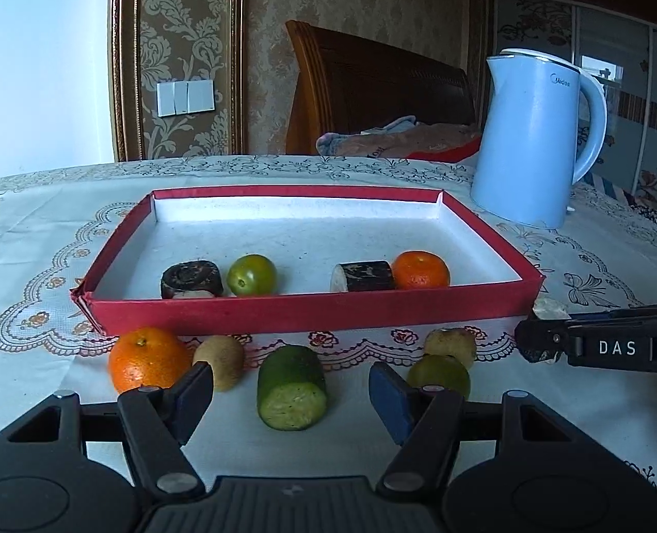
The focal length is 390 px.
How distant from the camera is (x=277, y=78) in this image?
1197 millimetres

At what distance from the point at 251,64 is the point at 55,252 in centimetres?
100.9

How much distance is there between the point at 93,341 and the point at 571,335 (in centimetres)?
27.6

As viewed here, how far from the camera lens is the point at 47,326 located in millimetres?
213

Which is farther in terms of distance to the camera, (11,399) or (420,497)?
(11,399)

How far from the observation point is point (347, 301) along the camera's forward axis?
228mm

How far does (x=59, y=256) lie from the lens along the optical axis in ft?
0.973

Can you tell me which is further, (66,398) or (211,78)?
(211,78)

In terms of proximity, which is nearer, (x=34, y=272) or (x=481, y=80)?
(x=34, y=272)

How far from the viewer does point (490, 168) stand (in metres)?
0.484

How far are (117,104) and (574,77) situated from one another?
90.5 cm

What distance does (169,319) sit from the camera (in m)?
0.209

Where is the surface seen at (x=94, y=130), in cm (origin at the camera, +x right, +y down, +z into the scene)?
(-55.4, -33.5, 76.5)

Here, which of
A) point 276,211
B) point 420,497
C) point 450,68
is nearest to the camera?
point 420,497

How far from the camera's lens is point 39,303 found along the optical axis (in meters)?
0.234

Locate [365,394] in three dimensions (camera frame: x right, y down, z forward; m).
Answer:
(0.021, 0.068, 0.198)

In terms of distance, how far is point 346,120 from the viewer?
1336 millimetres

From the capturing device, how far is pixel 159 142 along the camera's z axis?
2.936 feet

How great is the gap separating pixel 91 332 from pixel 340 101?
1.273 m

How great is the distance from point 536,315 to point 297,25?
49.89 inches

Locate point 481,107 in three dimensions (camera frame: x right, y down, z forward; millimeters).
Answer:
(1363, -1384, 2993)

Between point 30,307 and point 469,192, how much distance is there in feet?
1.888

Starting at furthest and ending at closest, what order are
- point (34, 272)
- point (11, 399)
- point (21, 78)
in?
point (21, 78)
point (34, 272)
point (11, 399)
